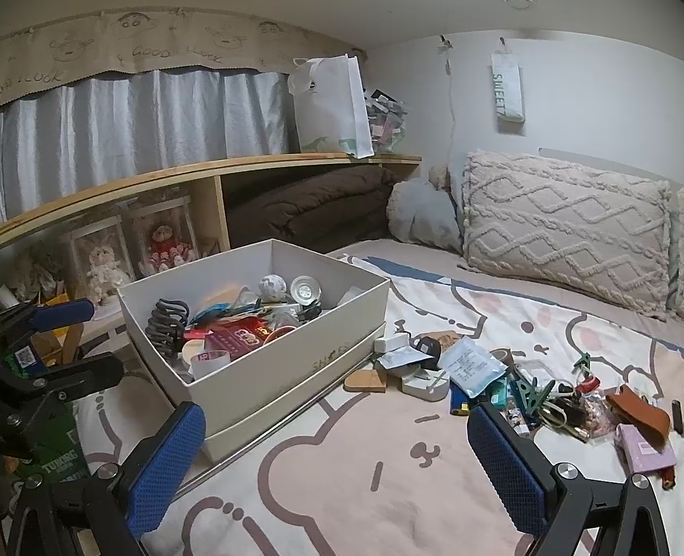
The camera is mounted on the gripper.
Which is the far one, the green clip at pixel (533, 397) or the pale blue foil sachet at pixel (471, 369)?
the pale blue foil sachet
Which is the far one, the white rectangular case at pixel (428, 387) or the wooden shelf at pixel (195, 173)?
the wooden shelf
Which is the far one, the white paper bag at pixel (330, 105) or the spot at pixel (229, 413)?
the white paper bag at pixel (330, 105)
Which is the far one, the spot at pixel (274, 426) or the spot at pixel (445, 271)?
the spot at pixel (445, 271)
